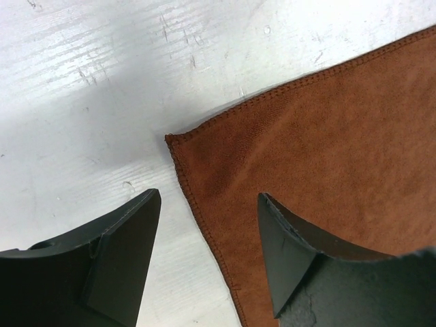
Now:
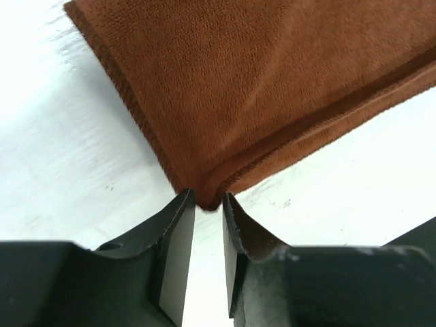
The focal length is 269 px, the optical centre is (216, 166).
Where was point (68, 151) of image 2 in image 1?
[181, 303]
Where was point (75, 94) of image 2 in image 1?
[197, 275]
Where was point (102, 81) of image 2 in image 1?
[213, 269]
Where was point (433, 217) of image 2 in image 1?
out of view
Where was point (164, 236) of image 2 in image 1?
on the gripper
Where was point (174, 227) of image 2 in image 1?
on the gripper
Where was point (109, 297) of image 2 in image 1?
on the gripper
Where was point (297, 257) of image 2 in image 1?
on the gripper
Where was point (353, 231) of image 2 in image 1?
out of view
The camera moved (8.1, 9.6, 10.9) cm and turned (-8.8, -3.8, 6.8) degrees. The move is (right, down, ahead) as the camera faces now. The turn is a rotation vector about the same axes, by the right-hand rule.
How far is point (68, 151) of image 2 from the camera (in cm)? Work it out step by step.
In image 1: (181, 303)
Lens distortion: small
Without the rotation = (181, 303) rotated by (8.8, 3.8, -6.8) degrees = (214, 256)
Disparity in x = 214 - 68 = 146 px
Pixels from centre = 214 - 216 = -2 px
Depth = (focal length * move right - pixels from centre * move ahead) / disparity = (269 * 8.1 - (-2) * 10.9) / 146 = (2178.9 - (-21.8)) / 146 = 2200.7 / 146 = 15.1 cm
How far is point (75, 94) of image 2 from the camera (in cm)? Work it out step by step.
In image 1: (197, 275)
Lens distortion: small
Without the rotation = (197, 275) rotated by (8.8, 3.8, -6.8) degrees = (225, 230)
Disparity in x = 225 - 75 = 150 px
Pixels from centre = 225 - 216 = 9 px
Depth = (focal length * move right - pixels from centre * move ahead) / disparity = (269 * 8.1 - 9 * 10.9) / 150 = (2178.9 - 98.1) / 150 = 2080.8 / 150 = 13.9 cm
